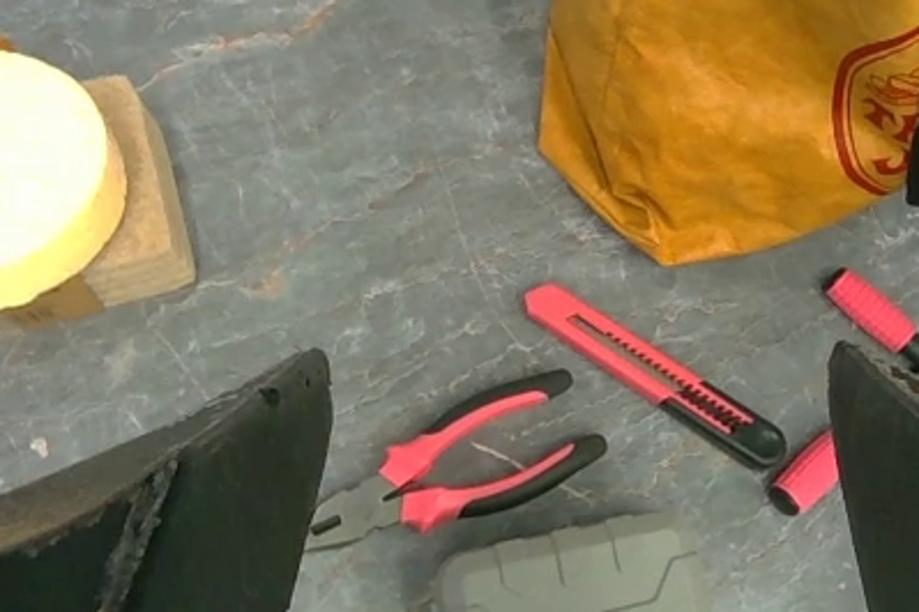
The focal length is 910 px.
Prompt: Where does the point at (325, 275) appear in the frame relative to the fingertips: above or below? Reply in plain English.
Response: In the frame, the point at (325, 275) is above the fingertips.

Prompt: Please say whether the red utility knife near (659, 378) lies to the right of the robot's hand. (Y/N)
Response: Y

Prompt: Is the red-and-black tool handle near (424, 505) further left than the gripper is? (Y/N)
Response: Y

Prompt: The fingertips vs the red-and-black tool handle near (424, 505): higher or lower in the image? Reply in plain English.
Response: In the image, the fingertips appear higher than the red-and-black tool handle near (424, 505).

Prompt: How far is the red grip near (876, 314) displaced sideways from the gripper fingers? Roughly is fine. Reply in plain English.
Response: The left/right gap between the gripper fingers and the red grip near (876, 314) measures 17 centimetres to the right.

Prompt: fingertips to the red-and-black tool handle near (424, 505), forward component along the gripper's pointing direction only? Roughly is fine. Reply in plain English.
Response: The remaining forward travel before the fingers are even with the red-and-black tool handle near (424, 505) is 10 centimetres.

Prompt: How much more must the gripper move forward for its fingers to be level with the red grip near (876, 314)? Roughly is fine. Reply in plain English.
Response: Moving straight along its axis, the tool tip reaches the level of the red grip near (876, 314) after 23 centimetres.

